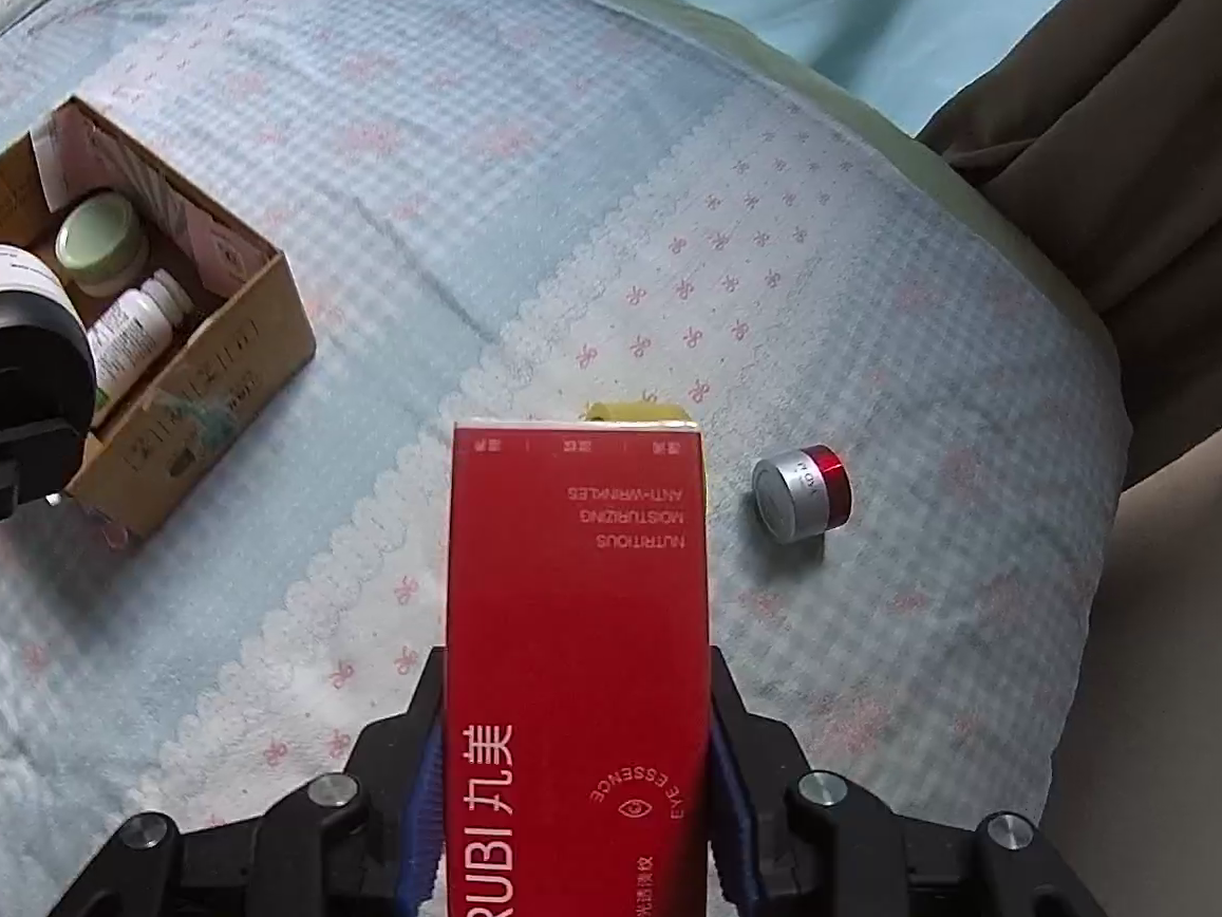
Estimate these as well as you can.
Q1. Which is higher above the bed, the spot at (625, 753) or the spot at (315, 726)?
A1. The spot at (625, 753).

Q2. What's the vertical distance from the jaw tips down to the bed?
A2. 22.3 cm.

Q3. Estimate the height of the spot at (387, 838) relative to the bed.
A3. 27.6 cm.

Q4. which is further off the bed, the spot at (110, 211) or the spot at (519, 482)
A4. The spot at (519, 482).

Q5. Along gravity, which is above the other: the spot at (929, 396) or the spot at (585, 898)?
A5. The spot at (585, 898).

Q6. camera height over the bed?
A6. 35.6 cm.

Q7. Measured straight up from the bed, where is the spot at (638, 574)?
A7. 26.6 cm.

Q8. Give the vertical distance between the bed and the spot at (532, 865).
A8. 26.3 cm.

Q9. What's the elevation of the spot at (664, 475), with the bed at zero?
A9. 26.8 cm.

